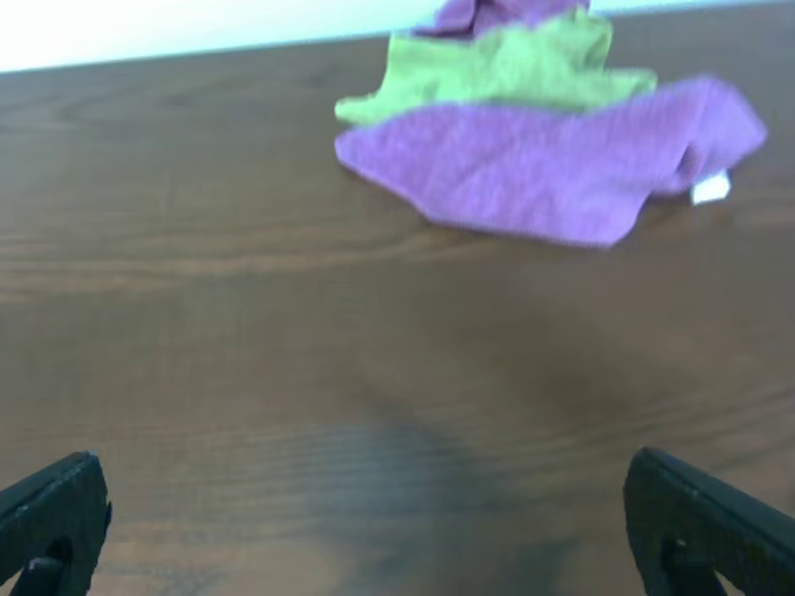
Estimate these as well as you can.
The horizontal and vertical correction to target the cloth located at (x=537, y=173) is 4.3 inches right and 0.1 inches up.
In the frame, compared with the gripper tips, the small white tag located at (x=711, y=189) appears higher.
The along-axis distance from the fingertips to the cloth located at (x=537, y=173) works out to 10.3 inches.
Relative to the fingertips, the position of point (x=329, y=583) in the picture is lower.
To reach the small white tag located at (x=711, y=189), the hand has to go right.
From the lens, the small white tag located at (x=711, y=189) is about 14.6 inches away.
